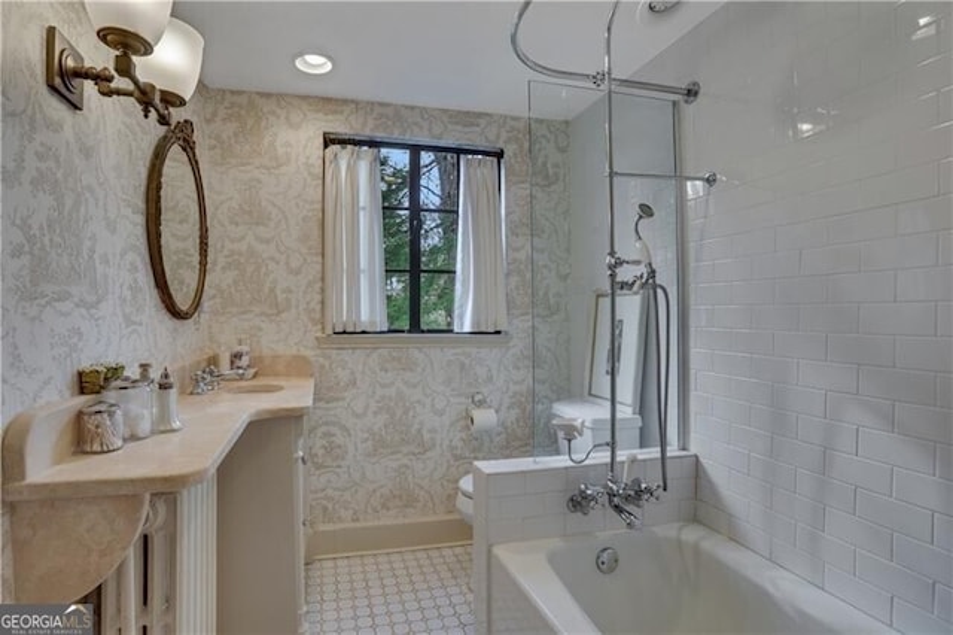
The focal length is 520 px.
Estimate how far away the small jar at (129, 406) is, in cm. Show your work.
Edges: (128, 378), (128, 440)
True span ≈ 16.2 cm
Apparent span = 440 - 378 = 62 px
Distance = focal length × true span / apparent span = 520 × 16.2 / 62 = 135.9 cm
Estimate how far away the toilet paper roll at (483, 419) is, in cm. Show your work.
Edges: (469, 419), (497, 419)
True span ≈ 15.0 cm
Apparent span = 497 - 469 = 28 px
Distance = focal length × true span / apparent span = 520 × 15.0 / 28 = 278.6 cm
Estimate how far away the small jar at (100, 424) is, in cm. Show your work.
Edges: (100, 400), (100, 453)
True span ≈ 12.5 cm
Apparent span = 453 - 400 = 53 px
Distance = focal length × true span / apparent span = 520 × 12.5 / 53 = 122.6 cm
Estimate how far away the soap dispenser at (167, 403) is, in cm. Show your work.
Edges: (166, 367), (166, 432)
True span ≈ 18.3 cm
Apparent span = 432 - 367 = 65 px
Distance = focal length × true span / apparent span = 520 × 18.3 / 65 = 146.4 cm
